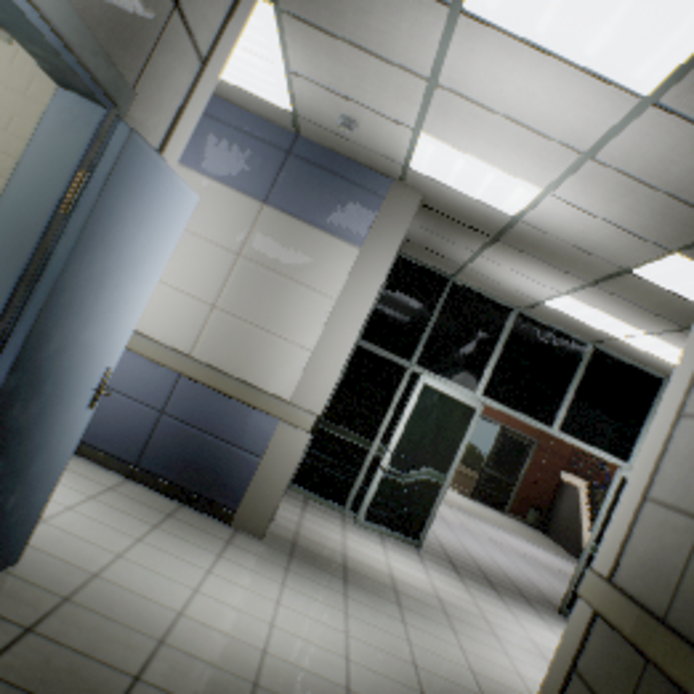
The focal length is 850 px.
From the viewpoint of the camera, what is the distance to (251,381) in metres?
7.40

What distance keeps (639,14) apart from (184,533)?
4.79 metres

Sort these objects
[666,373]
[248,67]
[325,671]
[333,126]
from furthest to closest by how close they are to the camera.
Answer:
[666,373], [333,126], [248,67], [325,671]

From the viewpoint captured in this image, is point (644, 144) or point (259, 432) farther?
point (259, 432)

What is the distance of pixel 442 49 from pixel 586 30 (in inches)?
41.1

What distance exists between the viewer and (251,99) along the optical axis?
23.1 ft

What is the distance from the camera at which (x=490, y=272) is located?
9.48m

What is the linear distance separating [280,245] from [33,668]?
4.57 metres

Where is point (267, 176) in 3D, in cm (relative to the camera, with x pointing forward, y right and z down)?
(746, -68, -151)

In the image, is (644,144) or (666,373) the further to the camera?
(666,373)

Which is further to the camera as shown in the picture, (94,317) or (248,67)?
(248,67)

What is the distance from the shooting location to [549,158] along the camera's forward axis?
5.18 metres

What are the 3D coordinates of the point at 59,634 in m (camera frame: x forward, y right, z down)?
(3.85, -1.23, 1.23)

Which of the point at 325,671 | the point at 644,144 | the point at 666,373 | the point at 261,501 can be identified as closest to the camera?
the point at 644,144

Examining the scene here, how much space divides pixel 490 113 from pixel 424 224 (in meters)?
3.75

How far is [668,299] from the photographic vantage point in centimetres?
709

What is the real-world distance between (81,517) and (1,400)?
2.53 m

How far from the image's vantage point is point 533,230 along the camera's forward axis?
274 inches

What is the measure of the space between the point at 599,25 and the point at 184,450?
5129mm

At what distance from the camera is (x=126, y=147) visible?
334 centimetres

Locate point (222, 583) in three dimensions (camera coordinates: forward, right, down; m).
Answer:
(5.62, -0.78, 1.50)

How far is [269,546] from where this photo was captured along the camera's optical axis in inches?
285

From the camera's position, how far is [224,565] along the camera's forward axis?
19.9ft
